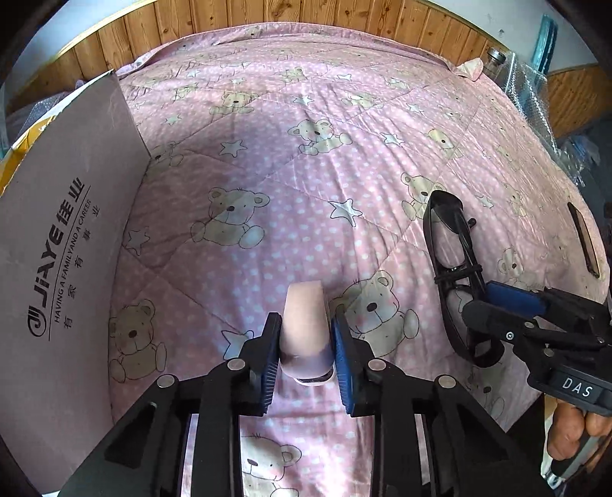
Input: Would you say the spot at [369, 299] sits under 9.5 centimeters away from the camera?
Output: no
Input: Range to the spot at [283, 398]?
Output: Maybe 12.4 centimeters.
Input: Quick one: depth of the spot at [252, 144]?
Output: Close to 21.5 centimeters.
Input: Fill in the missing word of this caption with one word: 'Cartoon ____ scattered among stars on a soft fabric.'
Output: Bears
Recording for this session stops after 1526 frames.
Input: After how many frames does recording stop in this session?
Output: 1526 frames
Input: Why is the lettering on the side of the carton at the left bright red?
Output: It isn't red; the lettering is dark.
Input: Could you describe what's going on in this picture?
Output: A black two-jawed gripper with blue inner edges is positioned around a pale pink, rounded object on a pink cloth printed with teddy bears and stars. A pair of dark-framed glasses lies to the right, and a white box printed with JIAYE stands on the left. Part of a hand and another black device marked DAS show at the lower right, with wood paneling at the back.
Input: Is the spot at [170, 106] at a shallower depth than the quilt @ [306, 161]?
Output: no
